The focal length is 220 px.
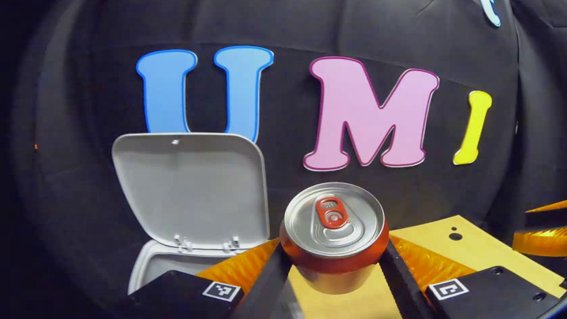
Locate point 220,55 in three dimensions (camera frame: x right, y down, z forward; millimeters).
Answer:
(-151, -247, 416)

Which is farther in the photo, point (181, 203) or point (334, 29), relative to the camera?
point (334, 29)

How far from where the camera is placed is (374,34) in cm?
39.8

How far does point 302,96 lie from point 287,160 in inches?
7.12

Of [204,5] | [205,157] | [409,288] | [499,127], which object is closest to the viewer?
[409,288]

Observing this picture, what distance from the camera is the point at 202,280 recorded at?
8.0 cm

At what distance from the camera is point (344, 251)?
94mm

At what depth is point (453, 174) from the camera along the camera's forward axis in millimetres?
584

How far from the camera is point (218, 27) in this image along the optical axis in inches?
15.29

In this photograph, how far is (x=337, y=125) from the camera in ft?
1.63

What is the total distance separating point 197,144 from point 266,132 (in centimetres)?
28.0

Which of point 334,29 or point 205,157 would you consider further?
point 334,29

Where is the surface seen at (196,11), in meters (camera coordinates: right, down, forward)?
(-0.232, -0.366, 0.362)

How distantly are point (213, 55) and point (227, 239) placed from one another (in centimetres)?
40.9

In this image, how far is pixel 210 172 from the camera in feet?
0.83

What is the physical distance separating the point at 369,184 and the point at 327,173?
14.1 centimetres

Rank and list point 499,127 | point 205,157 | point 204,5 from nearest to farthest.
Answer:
point 205,157
point 204,5
point 499,127

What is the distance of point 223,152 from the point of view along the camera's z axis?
0.24 meters

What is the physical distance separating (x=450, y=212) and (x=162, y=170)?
3.097ft

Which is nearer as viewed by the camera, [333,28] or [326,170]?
[333,28]

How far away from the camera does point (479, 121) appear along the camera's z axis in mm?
494

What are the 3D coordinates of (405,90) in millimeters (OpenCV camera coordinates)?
(302, -195, 455)

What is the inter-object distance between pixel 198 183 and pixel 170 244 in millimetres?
159
